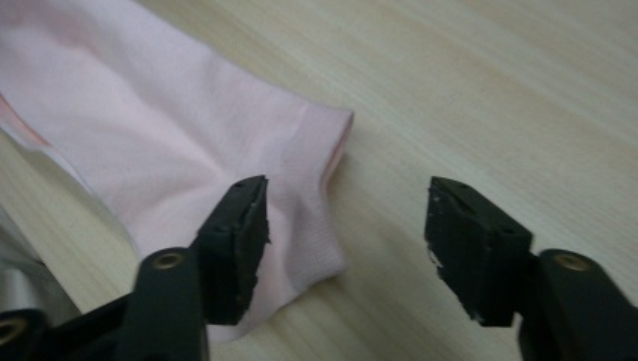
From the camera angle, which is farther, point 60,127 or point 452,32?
point 452,32

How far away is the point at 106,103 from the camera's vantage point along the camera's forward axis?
12.7cm

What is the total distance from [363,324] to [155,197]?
0.273ft

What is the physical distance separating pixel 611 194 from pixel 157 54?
0.18 metres

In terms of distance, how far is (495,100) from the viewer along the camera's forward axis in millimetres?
137

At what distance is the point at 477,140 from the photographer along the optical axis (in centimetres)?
13.2

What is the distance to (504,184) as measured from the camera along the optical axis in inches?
4.96

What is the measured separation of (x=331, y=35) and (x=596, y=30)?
117 mm

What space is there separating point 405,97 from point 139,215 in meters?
0.11

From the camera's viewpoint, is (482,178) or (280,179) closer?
(280,179)

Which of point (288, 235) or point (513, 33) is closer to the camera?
point (288, 235)

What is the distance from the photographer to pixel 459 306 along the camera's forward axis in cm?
11.4

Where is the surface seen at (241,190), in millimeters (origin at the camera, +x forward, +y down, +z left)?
(85, 3, 20)

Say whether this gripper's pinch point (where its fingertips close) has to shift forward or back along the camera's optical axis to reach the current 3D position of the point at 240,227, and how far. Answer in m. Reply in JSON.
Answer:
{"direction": "back", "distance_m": 0.043}

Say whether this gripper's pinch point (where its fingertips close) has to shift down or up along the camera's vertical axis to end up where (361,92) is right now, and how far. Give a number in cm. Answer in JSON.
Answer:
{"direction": "up", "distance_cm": 4.5}

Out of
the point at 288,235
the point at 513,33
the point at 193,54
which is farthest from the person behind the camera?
the point at 513,33

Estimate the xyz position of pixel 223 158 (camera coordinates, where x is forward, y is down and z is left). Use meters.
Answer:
(0.115, -0.008, 0.033)

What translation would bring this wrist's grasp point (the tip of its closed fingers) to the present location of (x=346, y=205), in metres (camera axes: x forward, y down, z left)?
(0.016, 0.003, -0.002)

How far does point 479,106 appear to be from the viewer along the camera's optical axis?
13.7 cm

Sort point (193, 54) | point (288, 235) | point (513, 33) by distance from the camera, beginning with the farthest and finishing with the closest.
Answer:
point (513, 33) → point (193, 54) → point (288, 235)

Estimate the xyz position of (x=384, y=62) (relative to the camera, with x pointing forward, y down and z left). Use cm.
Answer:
(14.8, -5.3, -3.0)

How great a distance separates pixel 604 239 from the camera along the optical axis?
0.383ft

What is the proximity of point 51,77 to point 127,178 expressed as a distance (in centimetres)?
7.3

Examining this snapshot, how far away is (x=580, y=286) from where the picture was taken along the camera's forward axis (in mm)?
58

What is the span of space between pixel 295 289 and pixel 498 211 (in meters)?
0.07

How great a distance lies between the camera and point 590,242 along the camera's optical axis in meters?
0.12

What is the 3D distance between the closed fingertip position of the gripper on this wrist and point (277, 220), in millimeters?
25
